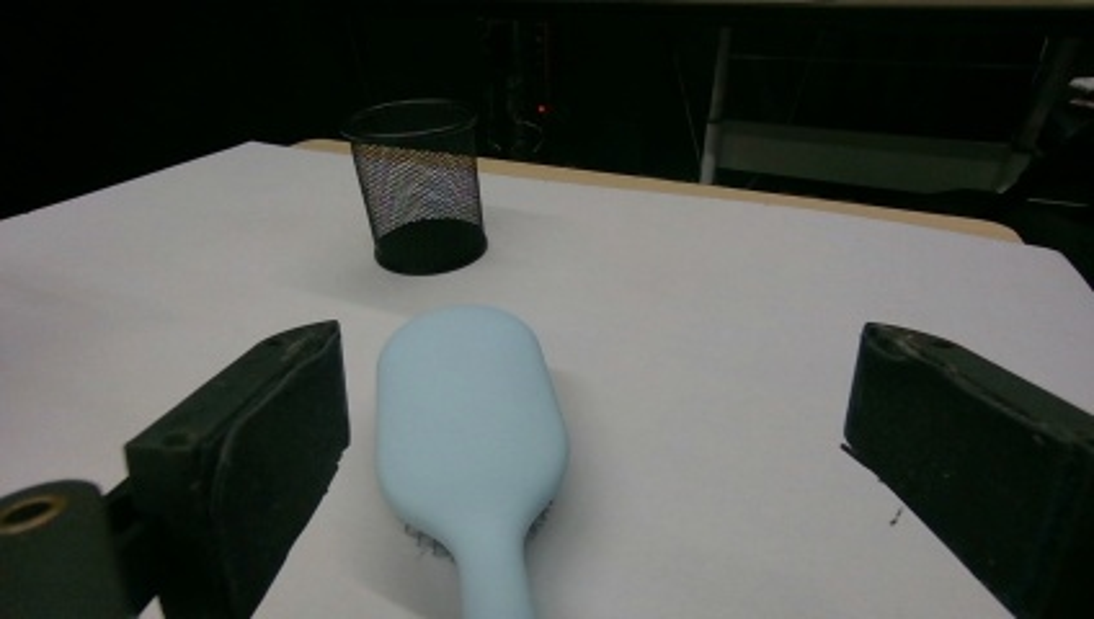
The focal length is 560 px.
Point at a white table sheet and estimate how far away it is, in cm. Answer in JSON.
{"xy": [697, 303], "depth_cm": 34.4}
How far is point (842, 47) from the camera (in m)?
1.69
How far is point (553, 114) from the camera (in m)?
2.03
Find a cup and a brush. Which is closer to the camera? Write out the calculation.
Cup: at (411, 135), depth ≈ 33.1 cm
Brush: at (473, 444), depth ≈ 19.6 cm
Compare the depths: 19.6 < 33.1
Closer to the camera: brush
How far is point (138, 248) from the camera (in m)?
0.43
